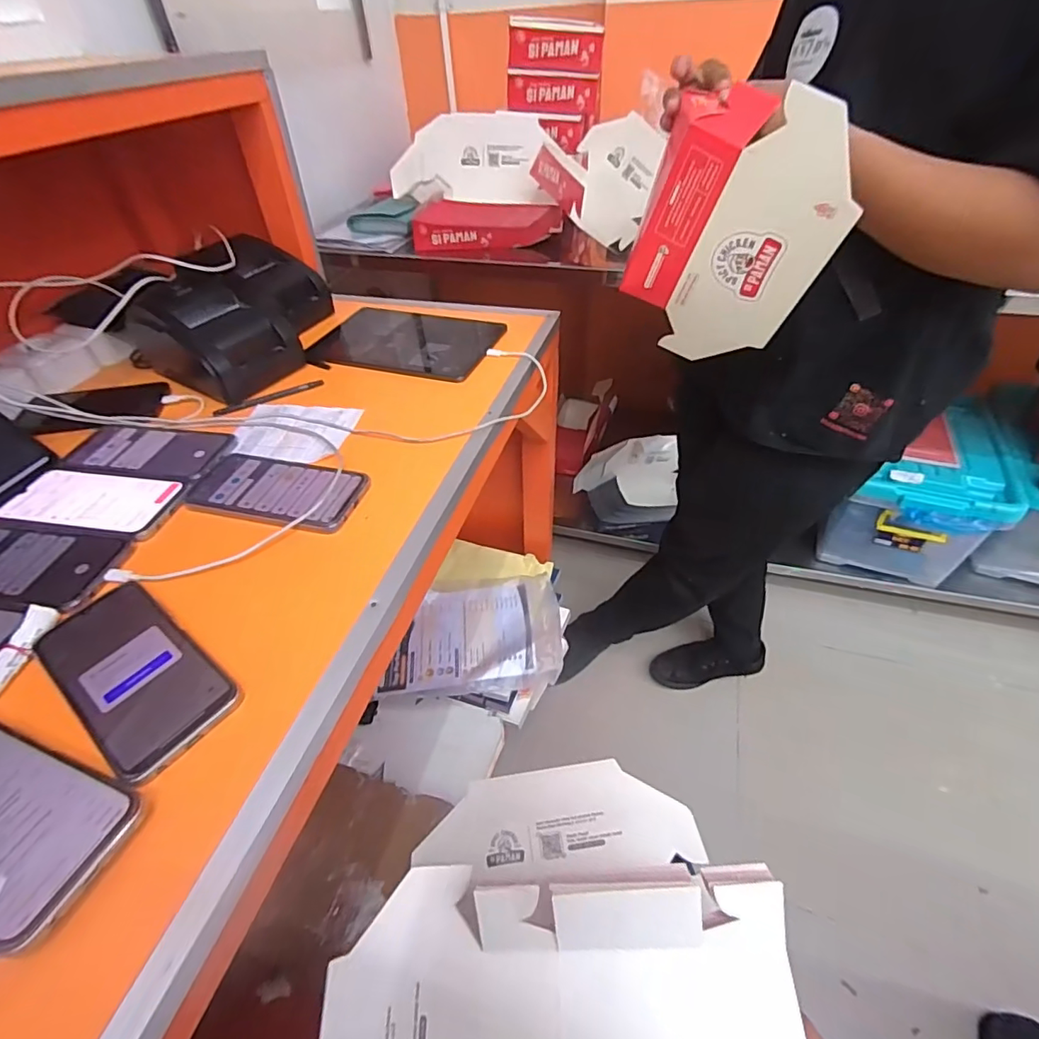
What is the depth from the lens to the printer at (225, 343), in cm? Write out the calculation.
Edges: (138, 296), (283, 379)
Actual size parallel to the image plane: about 22.1 cm
Size in pixels = sqrt((283 - 138)^2 + (379 - 296)^2) = 167 px
Focal length: about 520 px
Distance from the camera = focal length * actual size / size in pixels = 520 * 22.1 / 167 = 68.8 cm
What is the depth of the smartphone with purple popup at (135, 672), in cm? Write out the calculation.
Edges: (78, 610), (188, 746)
Actual size parallel to the image plane: about 12.8 cm
Size in pixels = sqrt((188 - 78)^2 + (746 - 610)^2) = 175 px
Distance from the camera = focal length * actual size / size in pixels = 520 * 12.8 / 175 = 38.0 cm
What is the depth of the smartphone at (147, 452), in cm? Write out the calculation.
Edges: (73, 449), (219, 459)
Actual size parallel to the image plane: about 16.1 cm
Size in pixels = sqrt((219 - 73)^2 + (459 - 449)^2) = 146 px
Distance from the camera = focal length * actual size / size in pixels = 520 * 16.1 / 146 = 57.3 cm
